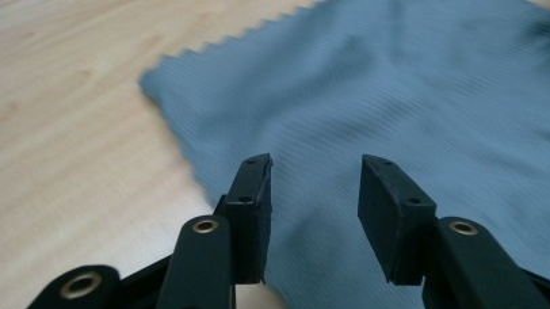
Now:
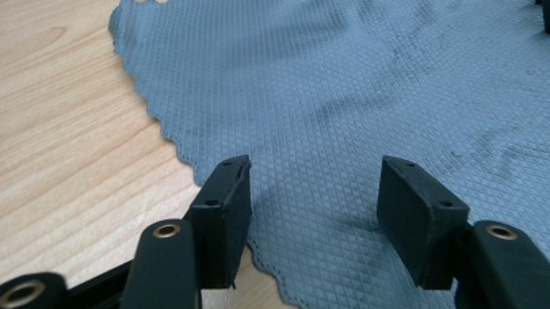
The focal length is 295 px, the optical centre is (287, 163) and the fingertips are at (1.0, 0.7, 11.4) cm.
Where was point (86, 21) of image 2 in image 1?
[107, 64]
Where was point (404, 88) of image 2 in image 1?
[422, 112]
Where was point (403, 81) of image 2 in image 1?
[422, 106]
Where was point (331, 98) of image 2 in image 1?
[352, 123]
